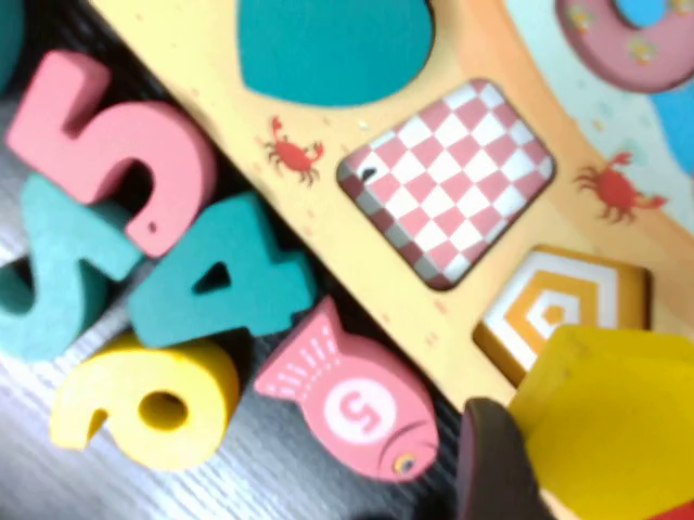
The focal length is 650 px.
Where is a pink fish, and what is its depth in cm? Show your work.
Position in the image: (364, 405)
Opposite edges: (287, 339), (428, 466)
Size in the image = sqrt((428 - 287)^2 + (466 - 339)^2) = 190 px
True size ≈ 4.3 cm
Distance from the camera = focal length * true size / size in the image = 650 * 4.3 / 190 = 14.7 cm
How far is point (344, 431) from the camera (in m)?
0.14
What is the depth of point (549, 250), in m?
0.14
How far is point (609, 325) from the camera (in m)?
0.14
